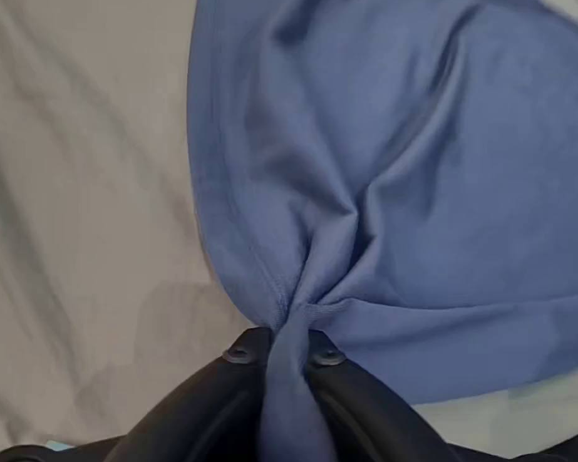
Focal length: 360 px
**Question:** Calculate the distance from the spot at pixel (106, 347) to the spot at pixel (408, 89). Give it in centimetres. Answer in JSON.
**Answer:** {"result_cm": 24.9}

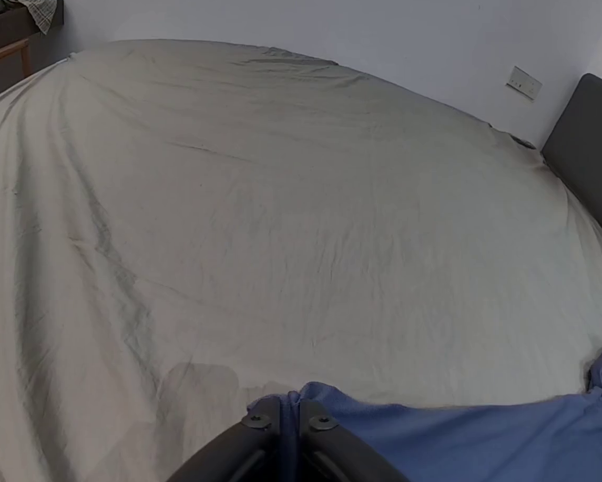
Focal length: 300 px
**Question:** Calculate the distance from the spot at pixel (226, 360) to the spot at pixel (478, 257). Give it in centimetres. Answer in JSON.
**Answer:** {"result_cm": 34.1}

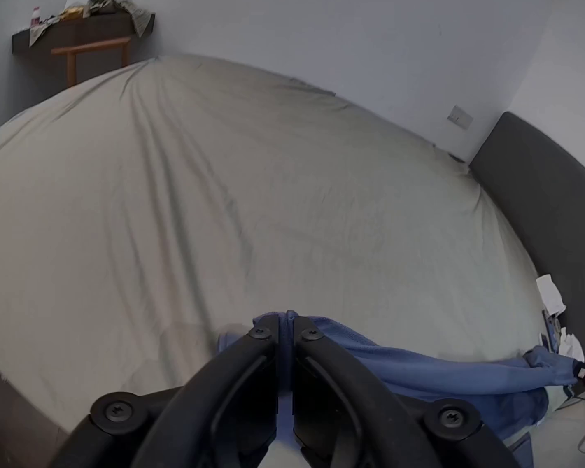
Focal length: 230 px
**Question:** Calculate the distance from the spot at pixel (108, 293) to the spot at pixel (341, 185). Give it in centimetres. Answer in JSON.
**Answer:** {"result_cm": 46.5}

